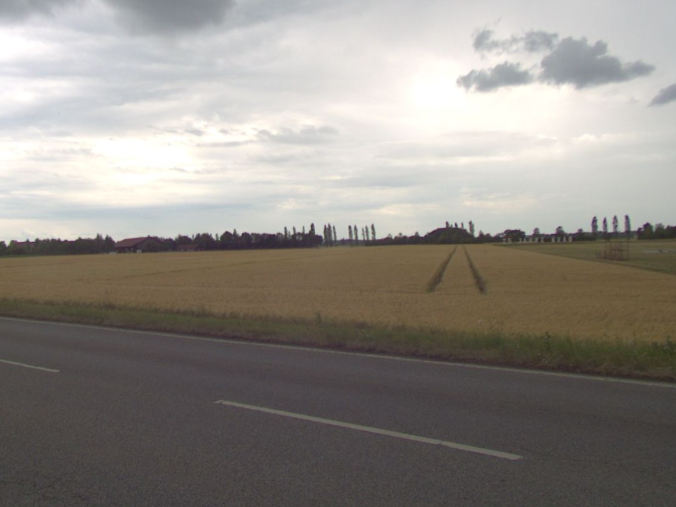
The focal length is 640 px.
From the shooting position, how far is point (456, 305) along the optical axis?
736 inches

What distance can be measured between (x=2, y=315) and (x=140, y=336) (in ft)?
22.6

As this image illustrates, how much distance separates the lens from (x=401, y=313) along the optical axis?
16.7m

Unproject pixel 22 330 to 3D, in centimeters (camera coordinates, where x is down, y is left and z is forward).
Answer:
(167, 702, 1342)

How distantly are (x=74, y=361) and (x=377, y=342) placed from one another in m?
4.79

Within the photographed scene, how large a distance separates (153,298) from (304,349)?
12749 mm

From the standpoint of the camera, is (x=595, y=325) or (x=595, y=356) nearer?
(x=595, y=356)

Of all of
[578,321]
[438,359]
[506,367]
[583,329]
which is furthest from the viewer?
[578,321]

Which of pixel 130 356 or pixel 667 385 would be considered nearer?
pixel 667 385

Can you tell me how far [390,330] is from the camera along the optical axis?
11.9 metres

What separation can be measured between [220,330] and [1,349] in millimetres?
4088

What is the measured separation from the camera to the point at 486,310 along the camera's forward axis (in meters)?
17.6

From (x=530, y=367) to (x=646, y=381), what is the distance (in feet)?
4.44

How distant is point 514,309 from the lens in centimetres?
1777

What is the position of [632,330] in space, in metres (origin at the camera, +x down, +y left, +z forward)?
(1.50, -5.81, 14.01)

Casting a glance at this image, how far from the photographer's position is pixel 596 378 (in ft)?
26.8

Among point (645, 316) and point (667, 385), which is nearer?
point (667, 385)

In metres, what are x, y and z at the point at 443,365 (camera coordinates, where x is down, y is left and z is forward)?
(1.48, -1.40, 9.09)

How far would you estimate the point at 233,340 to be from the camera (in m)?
11.7

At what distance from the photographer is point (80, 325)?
47.4 feet

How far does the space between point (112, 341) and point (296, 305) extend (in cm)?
816

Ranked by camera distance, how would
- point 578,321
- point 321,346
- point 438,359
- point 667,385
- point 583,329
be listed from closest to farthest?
point 667,385
point 438,359
point 321,346
point 583,329
point 578,321

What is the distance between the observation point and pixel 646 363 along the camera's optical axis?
8677 millimetres
